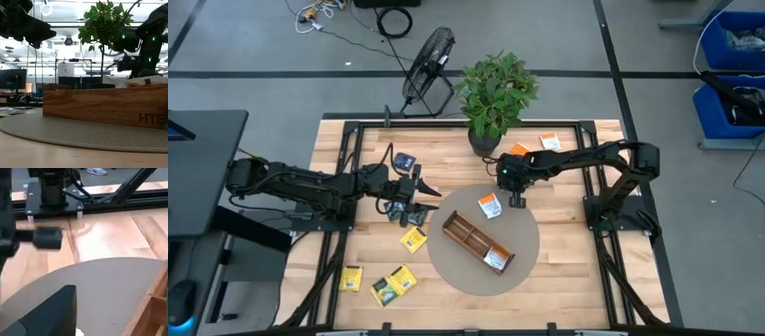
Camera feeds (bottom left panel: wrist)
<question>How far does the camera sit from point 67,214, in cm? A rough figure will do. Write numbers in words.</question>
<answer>Sixty-four centimetres</answer>
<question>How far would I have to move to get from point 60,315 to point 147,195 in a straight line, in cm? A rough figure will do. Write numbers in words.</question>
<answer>Sixty-five centimetres</answer>
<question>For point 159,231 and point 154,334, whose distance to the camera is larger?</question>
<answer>Point 159,231</answer>
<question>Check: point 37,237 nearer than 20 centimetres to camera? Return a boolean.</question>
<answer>False</answer>
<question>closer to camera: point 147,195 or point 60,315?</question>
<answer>Point 60,315</answer>
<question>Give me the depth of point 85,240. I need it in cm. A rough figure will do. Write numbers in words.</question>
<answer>Fifty-five centimetres</answer>
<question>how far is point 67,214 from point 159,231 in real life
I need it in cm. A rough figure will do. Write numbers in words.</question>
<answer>Twenty-one centimetres</answer>
